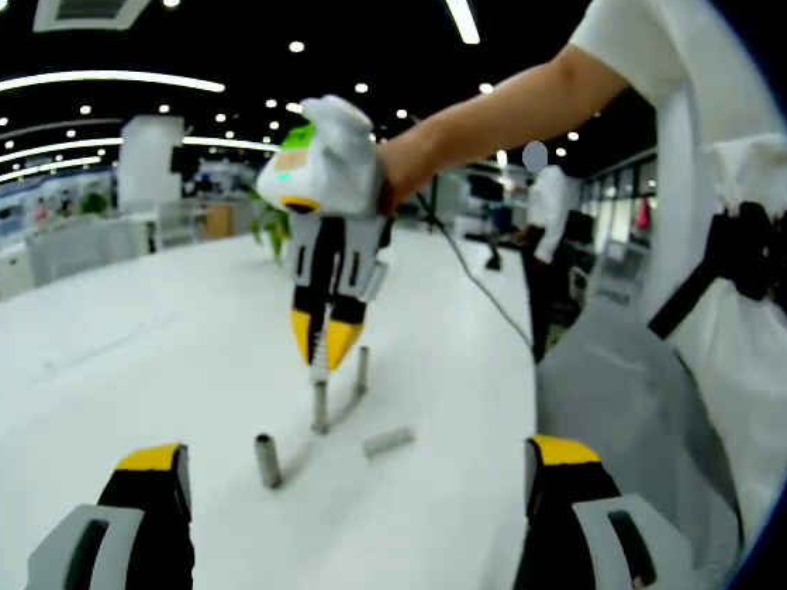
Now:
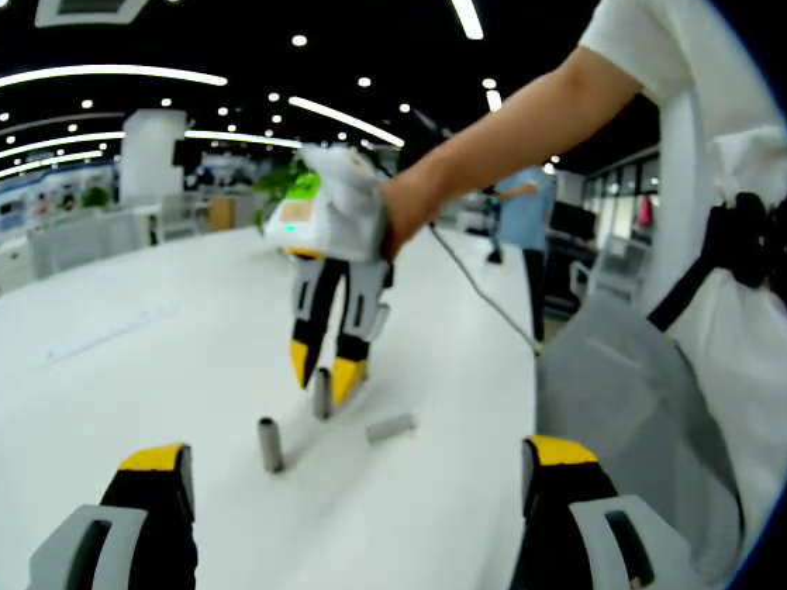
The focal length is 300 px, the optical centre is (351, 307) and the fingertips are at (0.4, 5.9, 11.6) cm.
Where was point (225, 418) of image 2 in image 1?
[224, 429]
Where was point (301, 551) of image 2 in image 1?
[301, 566]
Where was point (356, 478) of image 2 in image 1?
[355, 492]
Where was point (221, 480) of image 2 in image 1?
[219, 495]
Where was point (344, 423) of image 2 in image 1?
[341, 437]
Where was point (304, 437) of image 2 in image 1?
[302, 452]
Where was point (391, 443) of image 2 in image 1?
[390, 457]
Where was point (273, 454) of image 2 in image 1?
[271, 469]
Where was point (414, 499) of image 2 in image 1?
[413, 512]
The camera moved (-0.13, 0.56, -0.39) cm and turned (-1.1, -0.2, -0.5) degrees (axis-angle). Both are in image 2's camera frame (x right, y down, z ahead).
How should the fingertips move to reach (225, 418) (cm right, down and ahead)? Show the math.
Same point in image 1: (224, 429)
Lens distortion: too large to triangulate
Depth by eye ≈ 26.2 cm
Right of the camera ≈ -12.4 cm
Down from the camera ≈ 11.0 cm
From the fingertips = (right, down, depth) − fingertips = (-12.4, 11.0, 26.2) − (0.4, 5.9, 11.6) = (-12.8, 5.1, 14.6) cm
Is that point where the fingertips would close? no
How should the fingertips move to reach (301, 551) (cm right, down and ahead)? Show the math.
Same point in image 1: (301, 566)
Lens distortion: too large to triangulate
Depth by eye ≈ 15.1 cm
Right of the camera ≈ -3.4 cm
Down from the camera ≈ 16.6 cm
From the fingertips = (right, down, depth) − fingertips = (-3.4, 16.6, 15.1) − (0.4, 5.9, 11.6) = (-3.8, 10.7, 3.5) cm
Is that point where the fingertips would close? no
